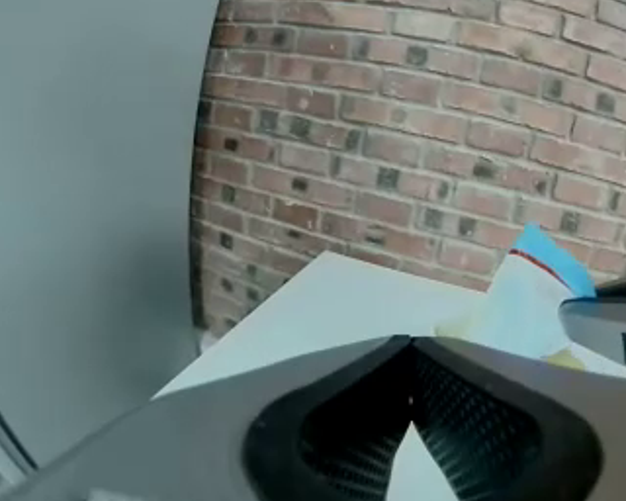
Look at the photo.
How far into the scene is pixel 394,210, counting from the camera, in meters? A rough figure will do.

0.53 m

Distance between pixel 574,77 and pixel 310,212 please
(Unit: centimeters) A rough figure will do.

57 cm

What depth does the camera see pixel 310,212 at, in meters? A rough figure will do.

0.61 m

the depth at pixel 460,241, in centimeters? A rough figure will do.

50 cm

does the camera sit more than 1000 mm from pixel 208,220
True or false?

false

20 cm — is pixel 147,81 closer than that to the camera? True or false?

false

